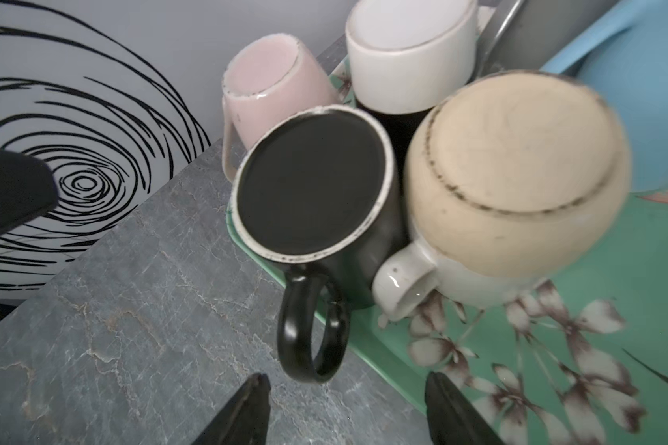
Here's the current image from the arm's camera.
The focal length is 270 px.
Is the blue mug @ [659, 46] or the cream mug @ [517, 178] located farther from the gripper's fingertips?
blue mug
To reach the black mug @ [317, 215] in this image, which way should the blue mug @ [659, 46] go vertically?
down
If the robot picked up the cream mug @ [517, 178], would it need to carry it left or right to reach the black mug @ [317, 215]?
left
